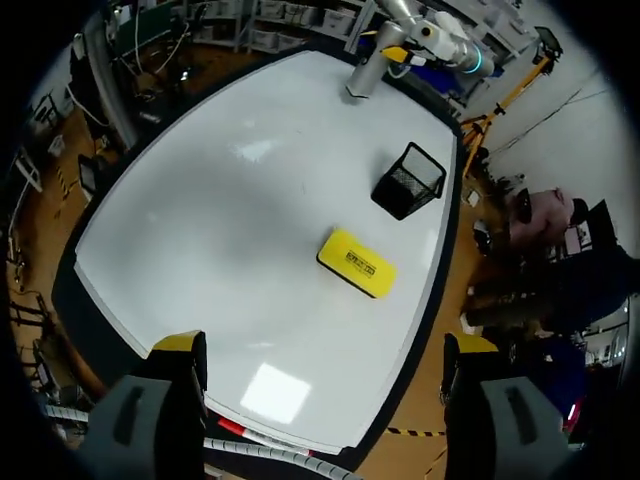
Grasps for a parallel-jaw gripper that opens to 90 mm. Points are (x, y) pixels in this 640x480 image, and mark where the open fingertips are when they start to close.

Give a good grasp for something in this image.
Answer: [[349, 296], [378, 252]]

